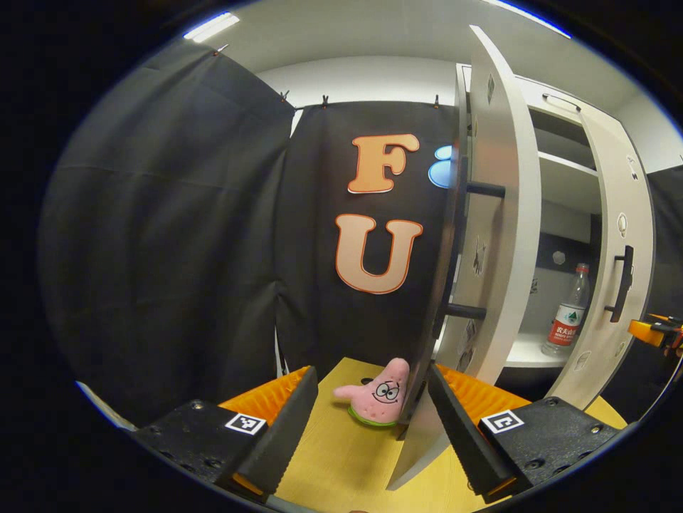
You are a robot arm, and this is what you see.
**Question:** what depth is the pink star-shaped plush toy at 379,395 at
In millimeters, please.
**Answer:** Relative to the camera, the pink star-shaped plush toy at 379,395 sits at a depth of 458 mm.

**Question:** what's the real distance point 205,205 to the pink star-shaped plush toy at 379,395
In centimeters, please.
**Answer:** The 3D distance between point 205,205 and the pink star-shaped plush toy at 379,395 comes to 80.4 cm.

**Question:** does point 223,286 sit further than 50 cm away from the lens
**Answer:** yes

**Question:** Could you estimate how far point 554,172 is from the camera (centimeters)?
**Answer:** Along the camera's viewing axis, point 554,172 is 30.2 cm out.

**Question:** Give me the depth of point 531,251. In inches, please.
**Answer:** The z-distance from the camera to point 531,251 is 3.6 in.

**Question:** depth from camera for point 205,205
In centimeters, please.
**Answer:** The z-distance from the camera to point 205,205 is 63.4 cm.

